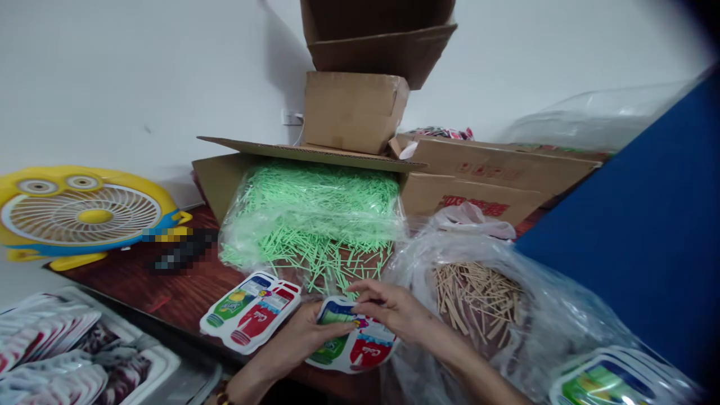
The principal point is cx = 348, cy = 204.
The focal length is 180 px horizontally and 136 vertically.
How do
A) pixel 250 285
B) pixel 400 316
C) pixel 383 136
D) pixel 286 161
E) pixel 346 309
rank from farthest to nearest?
pixel 383 136, pixel 286 161, pixel 250 285, pixel 346 309, pixel 400 316

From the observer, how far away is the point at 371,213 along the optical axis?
56.1 centimetres

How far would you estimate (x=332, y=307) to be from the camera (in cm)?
25.7

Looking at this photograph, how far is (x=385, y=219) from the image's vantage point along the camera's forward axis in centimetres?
56.0

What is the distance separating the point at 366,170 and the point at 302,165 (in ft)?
0.776

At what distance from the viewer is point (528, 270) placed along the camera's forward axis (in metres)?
0.427

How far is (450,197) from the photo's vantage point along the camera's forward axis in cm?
66.5

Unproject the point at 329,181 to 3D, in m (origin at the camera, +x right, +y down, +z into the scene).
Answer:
(-0.065, -0.102, 0.595)

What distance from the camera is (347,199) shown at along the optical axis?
0.564 metres

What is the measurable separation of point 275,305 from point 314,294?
0.261ft

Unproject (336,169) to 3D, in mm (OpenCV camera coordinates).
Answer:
(-45, -166, 653)

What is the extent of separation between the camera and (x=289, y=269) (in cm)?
44.7

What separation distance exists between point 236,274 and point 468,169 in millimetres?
779

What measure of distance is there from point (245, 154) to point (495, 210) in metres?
0.904

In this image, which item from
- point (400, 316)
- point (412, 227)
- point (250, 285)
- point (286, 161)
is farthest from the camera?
point (286, 161)

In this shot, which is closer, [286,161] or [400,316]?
[400,316]

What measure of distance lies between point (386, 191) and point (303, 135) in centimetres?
69.9

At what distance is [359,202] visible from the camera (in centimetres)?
57.5

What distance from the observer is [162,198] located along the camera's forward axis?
0.461m

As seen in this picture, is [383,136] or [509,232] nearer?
[509,232]

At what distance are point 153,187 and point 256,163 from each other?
0.259 m

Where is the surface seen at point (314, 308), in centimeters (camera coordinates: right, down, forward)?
(-4.9, 20.1, 25.5)
